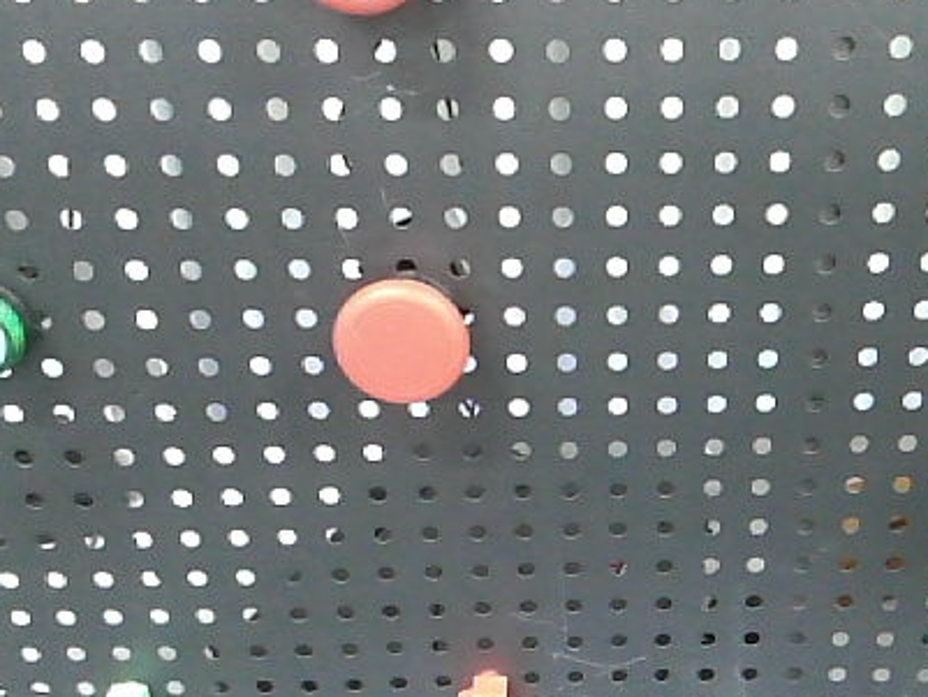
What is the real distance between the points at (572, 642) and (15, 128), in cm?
23.9
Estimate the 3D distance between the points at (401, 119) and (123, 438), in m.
0.14
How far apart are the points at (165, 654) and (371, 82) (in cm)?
21.9
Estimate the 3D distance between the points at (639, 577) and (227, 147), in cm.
19.1
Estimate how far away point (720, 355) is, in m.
0.36
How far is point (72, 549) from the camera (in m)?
0.38
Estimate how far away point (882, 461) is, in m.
0.38
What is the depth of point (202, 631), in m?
0.40
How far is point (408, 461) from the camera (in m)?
0.37
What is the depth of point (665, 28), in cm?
31.3
